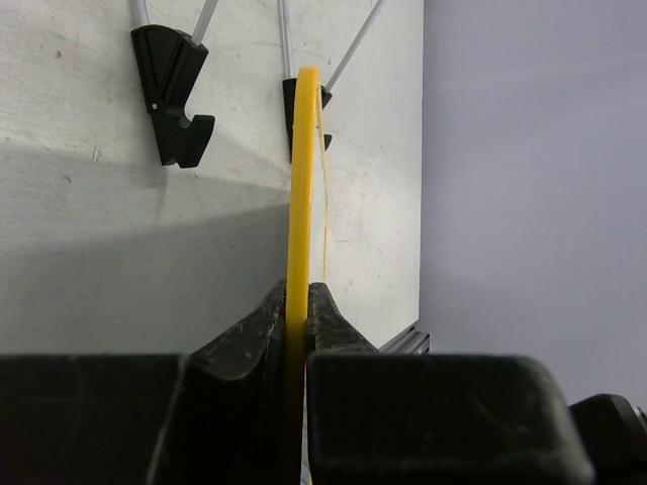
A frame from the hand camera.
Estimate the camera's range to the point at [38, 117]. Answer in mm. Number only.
169
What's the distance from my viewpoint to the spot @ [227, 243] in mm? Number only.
280
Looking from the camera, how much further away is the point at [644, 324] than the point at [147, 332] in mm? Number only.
427
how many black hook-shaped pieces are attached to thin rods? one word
Two
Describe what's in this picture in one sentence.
A black gripper holds a thin, slightly curved yellow object over a scuffed white surface, with black hook-shaped pieces on thin rods near the top.
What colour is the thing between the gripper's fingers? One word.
Yellow
